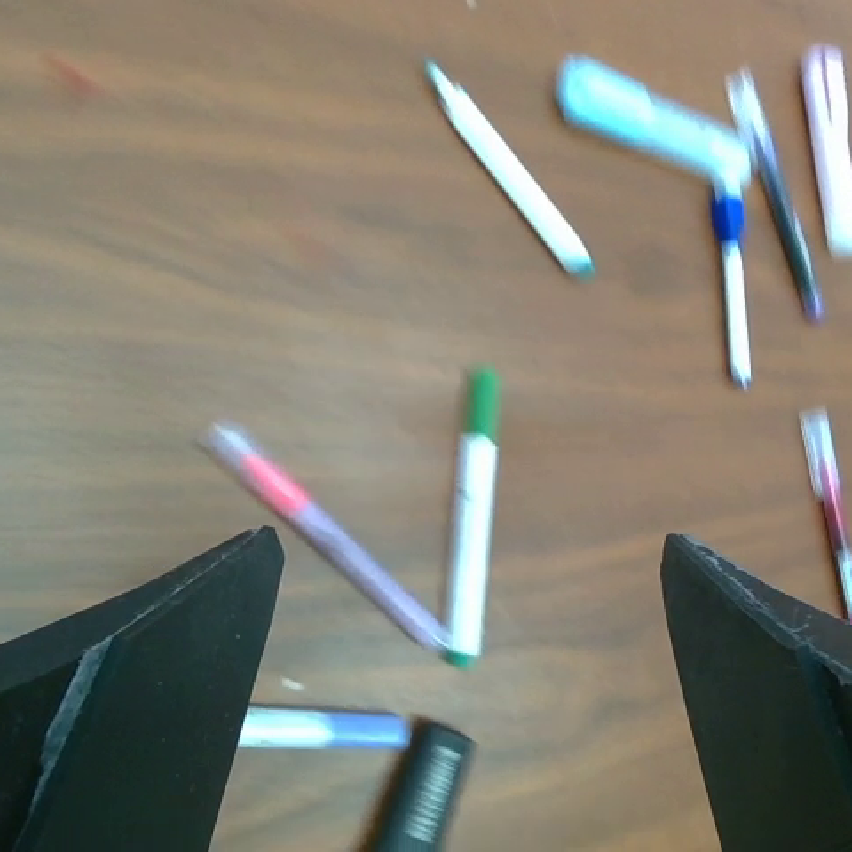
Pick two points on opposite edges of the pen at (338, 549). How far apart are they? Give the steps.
True span ≈ 12.3 cm
Opposite edges: (211, 427), (441, 649)
Apparent span = sqrt((441 - 211)^2 + (649 - 427)^2) = 320 px
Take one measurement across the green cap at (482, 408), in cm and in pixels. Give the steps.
True span ≈ 2.9 cm
Opposite edges: (481, 433), (486, 367)
Apparent span = sqrt((486 - 481)^2 + (433 - 367)^2) = 66 px
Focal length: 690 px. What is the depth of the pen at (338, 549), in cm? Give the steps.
Depth = focal length * true span / apparent span = 690 * 12.3 / 320 = 26.5 cm
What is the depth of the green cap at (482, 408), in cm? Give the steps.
Depth = focal length * true span / apparent span = 690 * 2.9 / 66 = 30.3 cm
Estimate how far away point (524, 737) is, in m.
0.294
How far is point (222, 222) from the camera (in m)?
0.256
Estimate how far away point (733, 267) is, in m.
0.370
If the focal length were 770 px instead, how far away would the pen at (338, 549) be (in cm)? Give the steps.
Depth = focal length * true span / apparent span = 770 * 12.3 / 320 = 29.6 cm
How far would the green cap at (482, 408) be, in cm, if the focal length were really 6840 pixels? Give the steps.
Depth = focal length * true span / apparent span = 6840 * 2.9 / 66 = 300.5 cm
